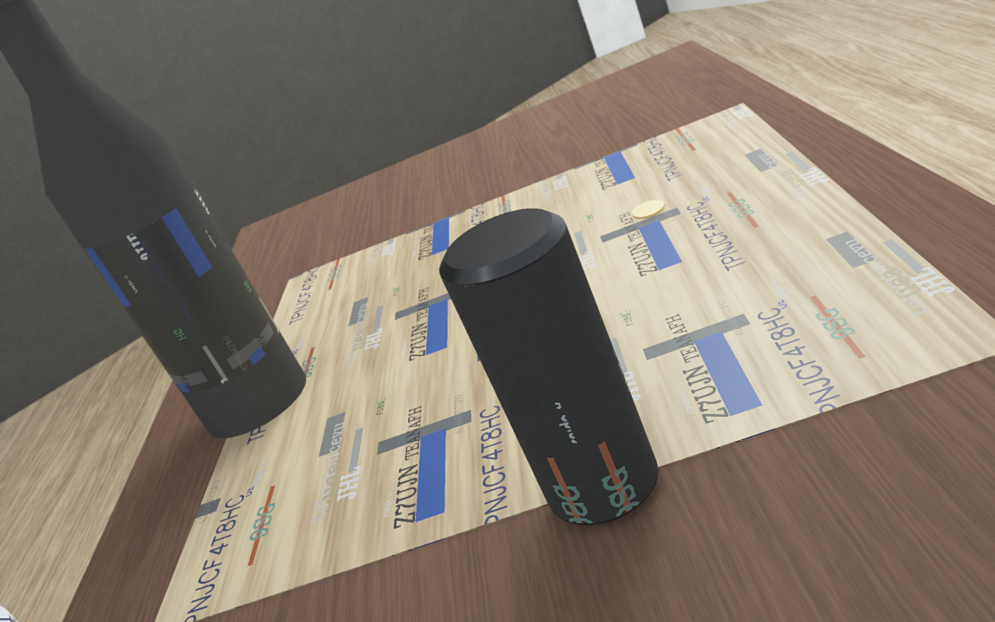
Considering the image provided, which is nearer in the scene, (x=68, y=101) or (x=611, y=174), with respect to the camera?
(x=68, y=101)

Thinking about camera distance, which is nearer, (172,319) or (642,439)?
(642,439)

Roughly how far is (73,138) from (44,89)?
0.031 meters

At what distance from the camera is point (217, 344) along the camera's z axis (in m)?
0.542

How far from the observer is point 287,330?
27.20 inches

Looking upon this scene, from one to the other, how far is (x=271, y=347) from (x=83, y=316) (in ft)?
7.572

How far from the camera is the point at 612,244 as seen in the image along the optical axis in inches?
23.69

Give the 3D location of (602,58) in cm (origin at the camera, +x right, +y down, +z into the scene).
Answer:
(41.6, -100.3, 343.6)

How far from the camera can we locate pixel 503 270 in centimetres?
31.4

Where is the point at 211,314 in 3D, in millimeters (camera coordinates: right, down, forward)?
(-178, 2, 536)

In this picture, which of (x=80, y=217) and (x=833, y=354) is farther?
(x=80, y=217)

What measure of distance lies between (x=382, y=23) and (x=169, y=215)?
261.1 centimetres

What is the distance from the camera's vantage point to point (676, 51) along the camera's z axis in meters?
0.940

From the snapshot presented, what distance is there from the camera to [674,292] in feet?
1.695

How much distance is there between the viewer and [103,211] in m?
0.495

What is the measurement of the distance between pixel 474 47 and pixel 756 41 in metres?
0.992

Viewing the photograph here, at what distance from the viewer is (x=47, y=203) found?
8.160 ft
